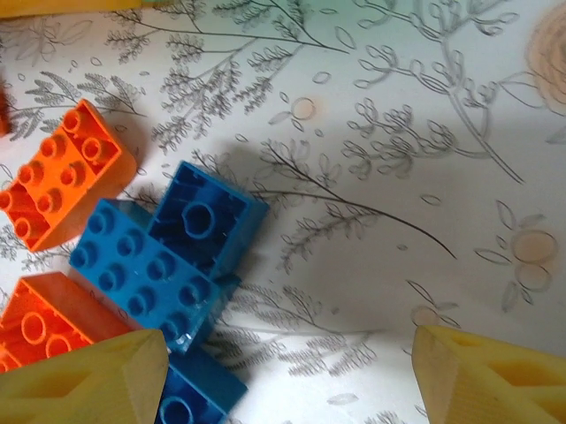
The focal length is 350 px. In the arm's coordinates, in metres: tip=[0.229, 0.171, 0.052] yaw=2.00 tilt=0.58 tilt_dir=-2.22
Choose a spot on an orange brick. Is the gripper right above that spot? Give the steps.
Orange brick: at (81, 165)
Going straight down, the gripper lands at: (320, 311)
Offset right in the image ≈ -0.094 m
Offset up in the image ≈ 0.059 m
Image right, in the arm's axes = (cos(yaw), sin(yaw)) = (cos(2.00), sin(2.00)) = (-0.416, 0.909)
Image up, in the arm's axes = (-sin(yaw), cos(yaw)) = (-0.909, -0.416)
Move = offset right × image right + offset up × image up = -0.094 × (-0.416, 0.909) + 0.059 × (-0.909, -0.416) = (-0.015, -0.110) m
Goal = tip + move = (0.229, 0.171) + (-0.015, -0.110) = (0.214, 0.061) m
Length of the move = √((-0.015)² + (-0.110)²) = 0.111 m
Lined up (within 0.02 m)? 0.111 ≥ 0.02, so no
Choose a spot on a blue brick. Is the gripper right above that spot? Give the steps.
Blue brick: at (152, 283)
Going straight down, the gripper lands at: (320, 311)
Offset right in the image ≈ -0.059 m
Offset up in the image ≈ 0.012 m
Image right, in the arm's axes = (cos(yaw), sin(yaw)) = (cos(2.00), sin(2.00)) = (-0.416, 0.909)
Image up, in the arm's axes = (-sin(yaw), cos(yaw)) = (-0.909, -0.416)
Move = offset right × image right + offset up × image up = -0.059 × (-0.416, 0.909) + 0.012 × (-0.909, -0.416) = (0.014, -0.059) m
Goal = tip + move = (0.229, 0.171) + (0.014, -0.059) = (0.243, 0.112) m
Length of the move = √(0.014² + (-0.059)²) = 0.061 m
Lined up (within 0.02 m)? 0.061 ≥ 0.02, so no
